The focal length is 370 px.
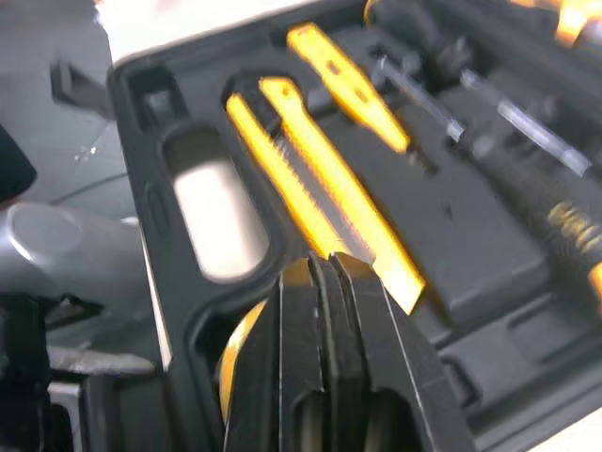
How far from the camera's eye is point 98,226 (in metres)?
0.356

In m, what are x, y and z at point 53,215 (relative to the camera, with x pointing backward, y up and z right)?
(-0.327, 0.007, -0.221)

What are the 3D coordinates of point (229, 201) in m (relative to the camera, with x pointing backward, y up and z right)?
(-0.175, 0.011, -0.034)

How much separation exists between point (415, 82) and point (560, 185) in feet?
0.280

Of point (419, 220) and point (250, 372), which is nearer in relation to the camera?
point (250, 372)

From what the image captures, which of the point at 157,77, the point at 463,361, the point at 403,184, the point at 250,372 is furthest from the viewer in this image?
the point at 157,77

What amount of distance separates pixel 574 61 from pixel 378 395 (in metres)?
0.191

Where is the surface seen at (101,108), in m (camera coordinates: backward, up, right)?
(-0.176, 0.054, -0.096)

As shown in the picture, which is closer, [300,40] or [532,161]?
[532,161]

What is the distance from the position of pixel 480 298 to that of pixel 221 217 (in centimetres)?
11.1

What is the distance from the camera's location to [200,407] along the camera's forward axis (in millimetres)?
100

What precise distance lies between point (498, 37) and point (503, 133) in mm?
63

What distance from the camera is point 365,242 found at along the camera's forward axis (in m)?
0.133

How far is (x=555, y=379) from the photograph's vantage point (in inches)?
4.05

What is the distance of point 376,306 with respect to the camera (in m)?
0.069

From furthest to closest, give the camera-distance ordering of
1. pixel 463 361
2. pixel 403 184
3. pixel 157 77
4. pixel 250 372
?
pixel 157 77 → pixel 403 184 → pixel 463 361 → pixel 250 372

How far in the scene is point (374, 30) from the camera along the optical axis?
20.9cm

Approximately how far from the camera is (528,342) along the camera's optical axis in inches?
4.69

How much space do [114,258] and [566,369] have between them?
36.0 centimetres

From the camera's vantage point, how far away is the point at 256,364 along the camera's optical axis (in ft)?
0.200

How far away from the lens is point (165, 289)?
12.1 centimetres

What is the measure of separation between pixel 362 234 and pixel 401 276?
2.1cm
